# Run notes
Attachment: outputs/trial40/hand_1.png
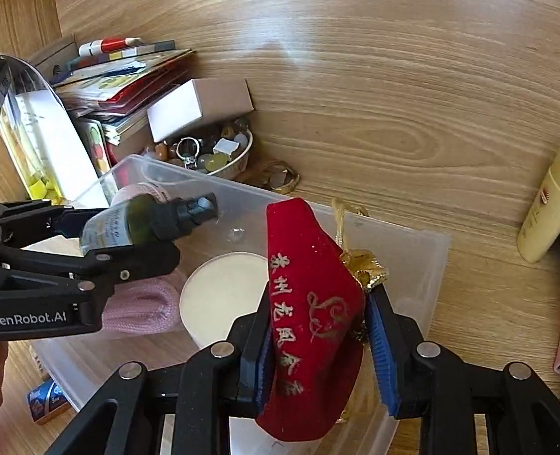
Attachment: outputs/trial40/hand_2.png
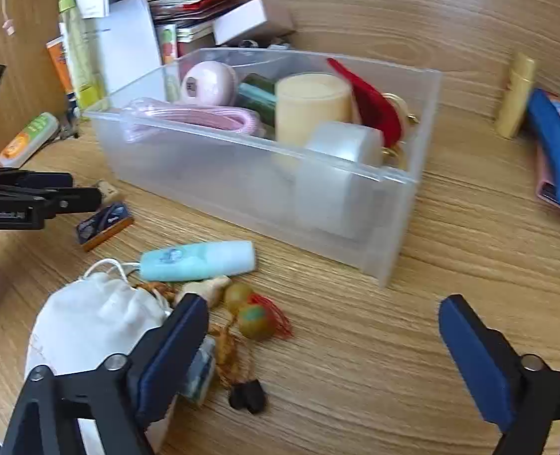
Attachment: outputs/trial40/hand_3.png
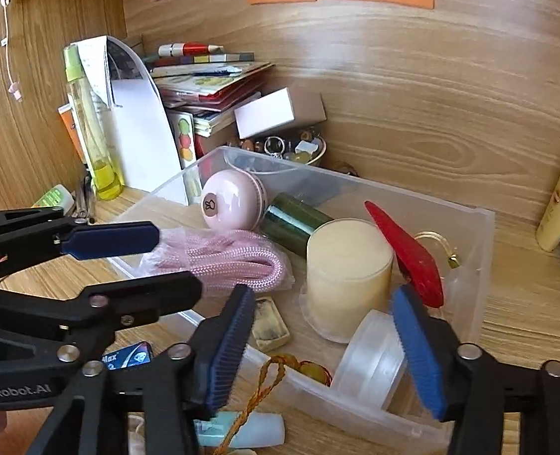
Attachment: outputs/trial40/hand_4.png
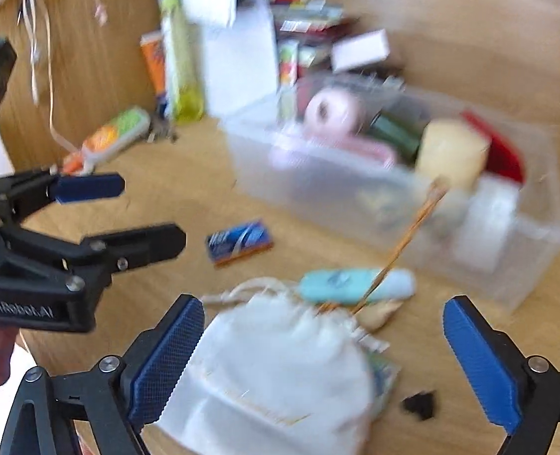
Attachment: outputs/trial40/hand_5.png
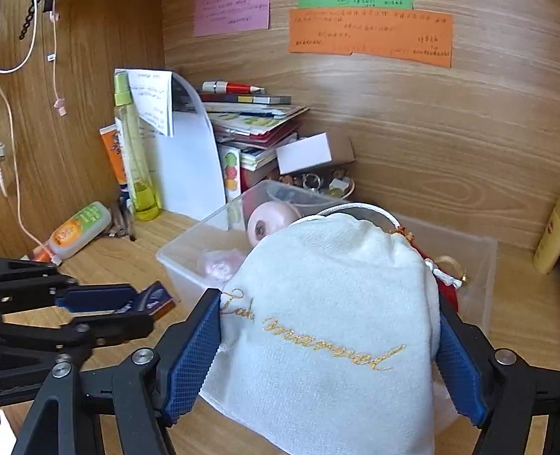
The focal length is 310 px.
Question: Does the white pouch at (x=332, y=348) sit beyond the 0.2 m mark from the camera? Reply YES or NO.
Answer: NO

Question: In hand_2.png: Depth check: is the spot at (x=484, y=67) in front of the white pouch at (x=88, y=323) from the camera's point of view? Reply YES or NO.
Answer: NO

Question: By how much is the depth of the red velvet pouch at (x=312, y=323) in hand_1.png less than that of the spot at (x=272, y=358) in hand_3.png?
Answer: 0.040 m

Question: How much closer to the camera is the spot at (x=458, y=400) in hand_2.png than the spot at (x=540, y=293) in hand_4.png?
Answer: 0.053 m

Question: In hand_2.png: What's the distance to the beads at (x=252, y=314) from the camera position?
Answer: Approx. 0.145 m

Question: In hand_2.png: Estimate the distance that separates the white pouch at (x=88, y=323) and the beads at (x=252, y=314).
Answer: Approx. 0.080 m

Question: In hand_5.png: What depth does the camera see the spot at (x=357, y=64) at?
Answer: Approx. 0.329 m

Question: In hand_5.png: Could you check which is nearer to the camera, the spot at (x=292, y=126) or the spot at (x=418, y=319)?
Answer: The spot at (x=418, y=319)

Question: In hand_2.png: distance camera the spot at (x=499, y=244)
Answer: Approx. 0.177 m

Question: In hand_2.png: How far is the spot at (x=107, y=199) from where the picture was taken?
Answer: Approx. 0.228 m

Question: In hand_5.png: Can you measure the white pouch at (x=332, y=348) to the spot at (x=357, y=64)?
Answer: Approx. 0.348 m

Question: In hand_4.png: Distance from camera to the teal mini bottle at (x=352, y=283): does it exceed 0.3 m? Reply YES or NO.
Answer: NO

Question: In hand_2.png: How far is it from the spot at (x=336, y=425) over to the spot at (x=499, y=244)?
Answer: Approx. 0.162 m

